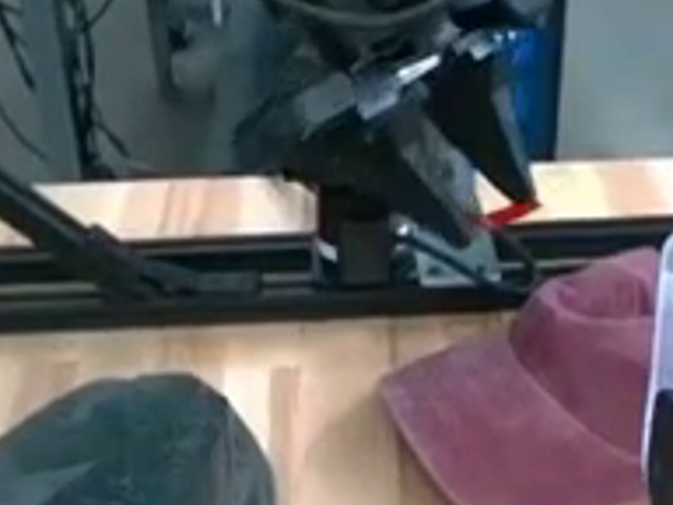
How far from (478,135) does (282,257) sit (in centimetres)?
23.1

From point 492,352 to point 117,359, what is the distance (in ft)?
0.753

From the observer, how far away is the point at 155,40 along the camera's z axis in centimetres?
279.9

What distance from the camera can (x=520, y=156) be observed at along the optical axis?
55.2cm

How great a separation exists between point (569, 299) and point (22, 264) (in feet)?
1.166

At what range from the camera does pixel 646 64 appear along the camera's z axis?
312.3cm

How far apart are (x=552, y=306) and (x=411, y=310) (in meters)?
0.131

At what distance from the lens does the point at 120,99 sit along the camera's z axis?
2.804 m

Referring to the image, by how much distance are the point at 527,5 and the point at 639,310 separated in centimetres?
18.1

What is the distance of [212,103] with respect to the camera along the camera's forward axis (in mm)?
2796

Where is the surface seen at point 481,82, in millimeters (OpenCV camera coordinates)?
(69, -81, 541)

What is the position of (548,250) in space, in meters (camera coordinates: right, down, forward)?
(0.139, -0.001, 0.746)

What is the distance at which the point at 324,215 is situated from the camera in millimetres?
698

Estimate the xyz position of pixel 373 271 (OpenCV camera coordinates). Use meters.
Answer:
(0.023, 0.012, 0.705)

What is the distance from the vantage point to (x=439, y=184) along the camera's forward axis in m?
0.512

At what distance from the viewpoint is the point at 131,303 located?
713mm

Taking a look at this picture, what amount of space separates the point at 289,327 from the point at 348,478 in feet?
0.456

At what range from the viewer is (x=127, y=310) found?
2.332 feet
